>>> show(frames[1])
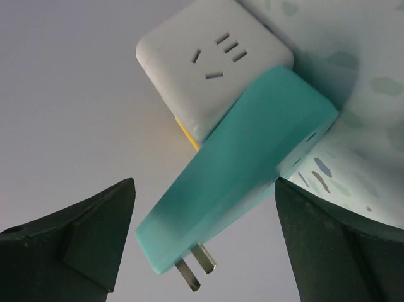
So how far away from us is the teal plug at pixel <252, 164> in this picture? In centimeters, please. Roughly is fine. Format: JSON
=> {"result_cm": 10}
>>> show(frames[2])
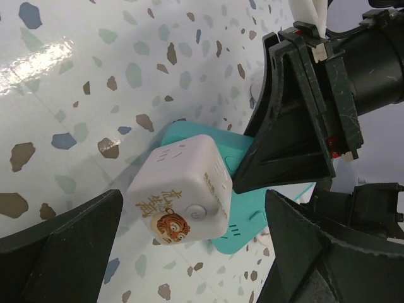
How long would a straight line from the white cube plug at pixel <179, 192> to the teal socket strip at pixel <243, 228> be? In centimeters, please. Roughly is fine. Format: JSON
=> {"result_cm": 12}
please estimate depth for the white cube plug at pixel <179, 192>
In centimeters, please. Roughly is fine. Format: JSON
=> {"result_cm": 15}
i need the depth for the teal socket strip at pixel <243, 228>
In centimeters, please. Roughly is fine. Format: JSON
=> {"result_cm": 24}
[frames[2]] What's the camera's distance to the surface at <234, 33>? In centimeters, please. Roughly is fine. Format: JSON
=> {"result_cm": 31}
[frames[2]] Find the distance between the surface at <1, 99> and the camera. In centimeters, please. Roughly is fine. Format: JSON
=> {"result_cm": 15}
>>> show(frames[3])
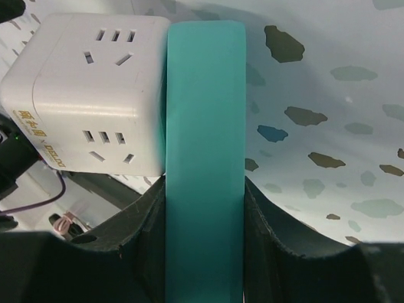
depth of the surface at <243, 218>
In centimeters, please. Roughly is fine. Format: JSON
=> {"result_cm": 11}
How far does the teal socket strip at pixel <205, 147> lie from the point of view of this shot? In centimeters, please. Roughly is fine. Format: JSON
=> {"result_cm": 11}
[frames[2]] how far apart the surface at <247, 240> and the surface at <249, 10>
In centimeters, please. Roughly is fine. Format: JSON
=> {"result_cm": 29}
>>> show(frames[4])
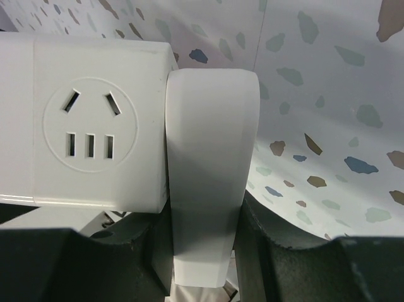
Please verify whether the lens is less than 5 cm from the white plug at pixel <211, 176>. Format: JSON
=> {"result": false}
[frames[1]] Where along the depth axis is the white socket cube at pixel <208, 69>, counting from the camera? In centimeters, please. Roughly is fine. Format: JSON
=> {"result_cm": 10}
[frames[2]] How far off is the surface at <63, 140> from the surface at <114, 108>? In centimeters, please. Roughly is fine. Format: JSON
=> {"result_cm": 4}
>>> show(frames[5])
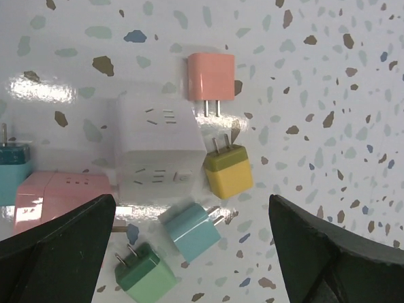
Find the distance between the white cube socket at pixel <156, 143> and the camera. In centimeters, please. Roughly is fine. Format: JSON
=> {"result_cm": 18}
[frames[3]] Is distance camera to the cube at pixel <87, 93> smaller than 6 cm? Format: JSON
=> {"result": false}
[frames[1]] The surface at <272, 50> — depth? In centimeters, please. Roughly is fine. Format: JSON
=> {"result_cm": 10}
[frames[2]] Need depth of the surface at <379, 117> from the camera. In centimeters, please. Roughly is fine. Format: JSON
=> {"result_cm": 60}
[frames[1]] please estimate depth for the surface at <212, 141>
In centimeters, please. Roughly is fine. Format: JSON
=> {"result_cm": 11}
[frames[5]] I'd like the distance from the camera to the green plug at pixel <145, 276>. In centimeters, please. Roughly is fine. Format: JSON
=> {"result_cm": 24}
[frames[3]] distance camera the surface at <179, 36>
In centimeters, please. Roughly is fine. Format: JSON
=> {"result_cm": 11}
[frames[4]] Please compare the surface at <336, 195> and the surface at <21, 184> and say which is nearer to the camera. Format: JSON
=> {"result": "surface at <21, 184>"}
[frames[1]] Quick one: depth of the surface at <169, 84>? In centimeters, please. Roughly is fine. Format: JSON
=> {"result_cm": 11}
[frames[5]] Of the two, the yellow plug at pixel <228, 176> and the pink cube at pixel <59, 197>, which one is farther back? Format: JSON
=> {"result": "yellow plug"}
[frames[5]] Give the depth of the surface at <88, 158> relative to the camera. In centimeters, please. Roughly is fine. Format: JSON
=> {"result_cm": 23}
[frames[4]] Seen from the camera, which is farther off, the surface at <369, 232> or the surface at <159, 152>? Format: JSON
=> {"result": "surface at <369, 232>"}
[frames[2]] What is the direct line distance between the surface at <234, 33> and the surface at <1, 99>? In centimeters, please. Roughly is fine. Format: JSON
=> {"result_cm": 25}
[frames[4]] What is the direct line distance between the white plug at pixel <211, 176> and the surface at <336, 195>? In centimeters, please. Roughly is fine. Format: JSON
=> {"result_cm": 13}
